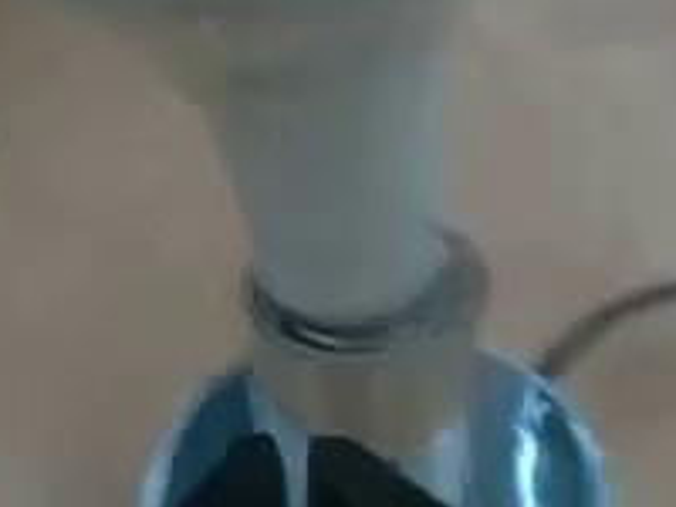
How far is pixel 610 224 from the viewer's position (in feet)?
1.052

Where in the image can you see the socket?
[528, 468]

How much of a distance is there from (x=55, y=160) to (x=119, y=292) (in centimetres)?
6.8

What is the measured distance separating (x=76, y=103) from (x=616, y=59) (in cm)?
18.1

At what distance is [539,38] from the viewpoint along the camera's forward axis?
1.285 ft

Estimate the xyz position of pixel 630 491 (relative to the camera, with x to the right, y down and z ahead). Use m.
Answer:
(0.063, 0.053, 0.254)

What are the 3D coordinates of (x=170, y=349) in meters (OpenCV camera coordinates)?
(-0.045, 0.025, 0.287)

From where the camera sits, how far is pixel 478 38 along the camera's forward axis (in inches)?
15.49

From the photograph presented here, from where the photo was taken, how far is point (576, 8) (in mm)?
405

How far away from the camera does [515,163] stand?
0.342m

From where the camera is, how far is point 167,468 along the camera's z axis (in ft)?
0.794

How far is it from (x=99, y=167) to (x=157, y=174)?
0.019 m

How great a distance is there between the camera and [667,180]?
33.3cm

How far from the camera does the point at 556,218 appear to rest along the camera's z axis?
1.062ft
